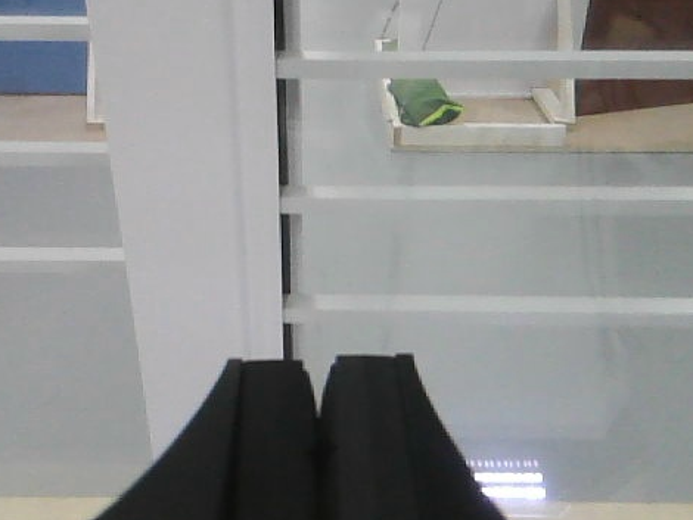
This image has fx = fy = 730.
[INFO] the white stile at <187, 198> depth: 34.4 cm
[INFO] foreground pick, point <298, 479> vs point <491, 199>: point <298, 479>
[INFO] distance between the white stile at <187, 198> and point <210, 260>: 3.5 cm
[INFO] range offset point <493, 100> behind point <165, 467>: 27.2 cm
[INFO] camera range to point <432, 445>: 9.5 cm
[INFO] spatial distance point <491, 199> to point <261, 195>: 12.1 cm
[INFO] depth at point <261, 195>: 34.5 cm
